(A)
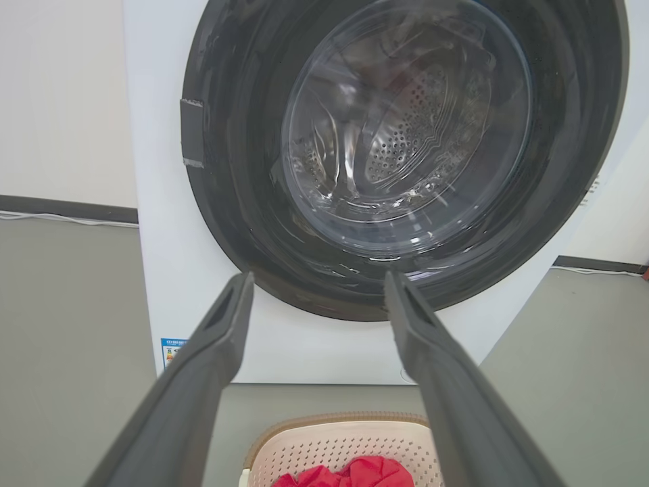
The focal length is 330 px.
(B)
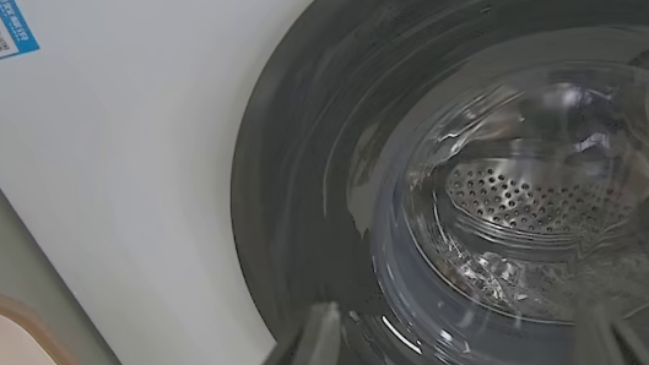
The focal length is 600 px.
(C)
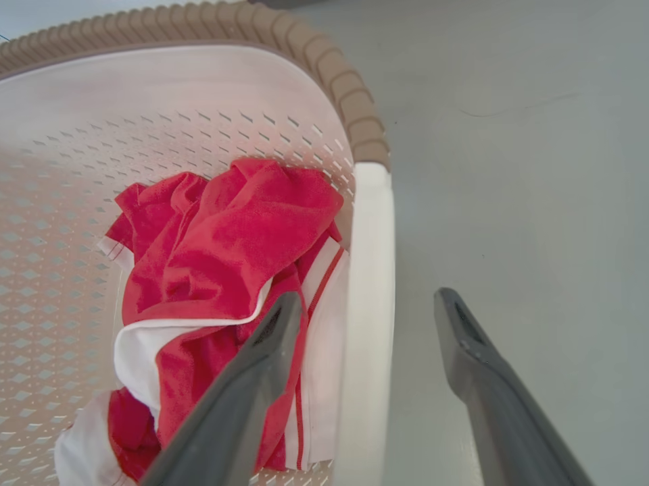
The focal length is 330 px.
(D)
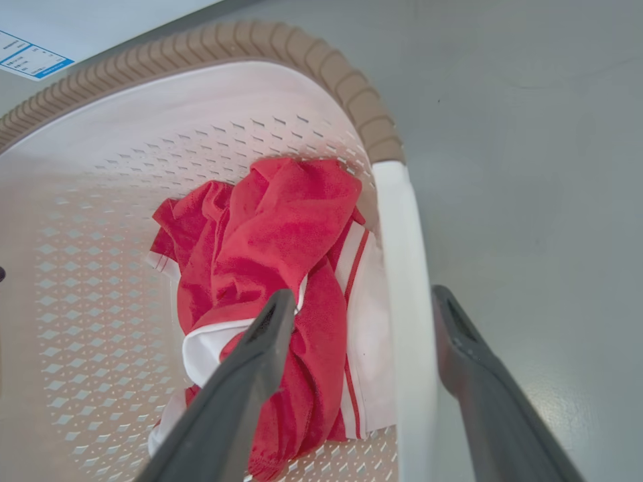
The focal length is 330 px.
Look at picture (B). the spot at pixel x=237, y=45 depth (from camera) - 427 mm.
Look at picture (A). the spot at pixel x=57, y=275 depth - 772 mm.
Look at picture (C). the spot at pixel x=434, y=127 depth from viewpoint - 218 mm.
